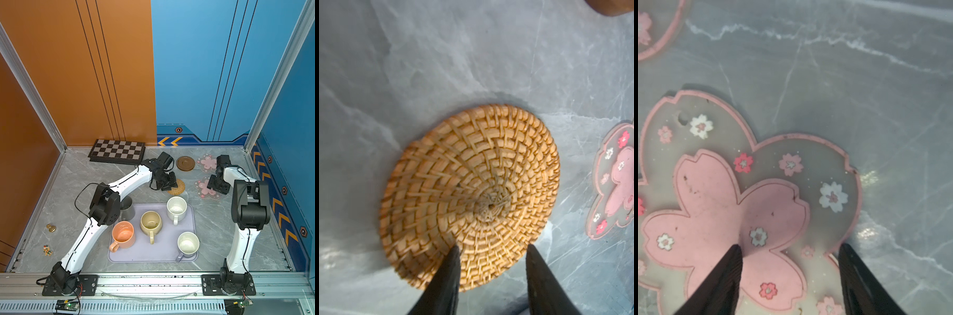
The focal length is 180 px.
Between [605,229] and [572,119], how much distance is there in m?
0.155

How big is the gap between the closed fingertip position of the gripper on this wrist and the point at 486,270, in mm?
22

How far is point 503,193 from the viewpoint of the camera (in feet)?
0.325

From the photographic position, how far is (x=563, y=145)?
119 mm

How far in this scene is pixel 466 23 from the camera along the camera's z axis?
0.073 m

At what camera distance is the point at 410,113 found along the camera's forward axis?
0.075m

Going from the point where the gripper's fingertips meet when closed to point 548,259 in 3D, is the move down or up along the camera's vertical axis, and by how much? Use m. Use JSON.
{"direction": "down", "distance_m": 0.038}

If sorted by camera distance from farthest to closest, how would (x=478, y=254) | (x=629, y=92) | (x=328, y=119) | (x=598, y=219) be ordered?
1. (x=598, y=219)
2. (x=629, y=92)
3. (x=478, y=254)
4. (x=328, y=119)

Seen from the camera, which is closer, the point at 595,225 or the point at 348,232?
the point at 348,232

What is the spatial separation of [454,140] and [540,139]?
0.167ft

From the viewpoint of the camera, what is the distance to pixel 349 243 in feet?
0.265

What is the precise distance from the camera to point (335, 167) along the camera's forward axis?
7.0 cm

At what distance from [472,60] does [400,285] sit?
0.112 meters

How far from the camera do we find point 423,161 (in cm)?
8.0

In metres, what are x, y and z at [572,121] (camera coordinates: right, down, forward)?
(0.067, -0.024, 0.116)

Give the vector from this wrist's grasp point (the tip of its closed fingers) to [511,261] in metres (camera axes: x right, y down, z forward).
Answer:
(0.014, 0.016, 0.022)

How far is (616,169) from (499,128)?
0.148m

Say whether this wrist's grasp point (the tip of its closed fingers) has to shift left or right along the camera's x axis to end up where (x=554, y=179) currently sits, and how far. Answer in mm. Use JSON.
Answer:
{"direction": "right", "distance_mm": 43}

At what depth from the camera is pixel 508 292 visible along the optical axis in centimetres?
14.5

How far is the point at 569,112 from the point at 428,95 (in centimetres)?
8.9

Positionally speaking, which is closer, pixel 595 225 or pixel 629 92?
pixel 629 92

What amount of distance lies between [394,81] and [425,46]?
1.7 cm

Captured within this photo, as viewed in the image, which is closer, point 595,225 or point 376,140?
point 376,140

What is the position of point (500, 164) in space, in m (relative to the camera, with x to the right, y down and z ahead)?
(0.013, 0.004, 0.093)

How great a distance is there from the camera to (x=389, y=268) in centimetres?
9.3

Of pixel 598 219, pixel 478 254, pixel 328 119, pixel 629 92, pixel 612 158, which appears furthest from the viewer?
pixel 598 219

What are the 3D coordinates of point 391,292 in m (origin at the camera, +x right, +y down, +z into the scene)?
(-0.043, 0.065, 0.097)
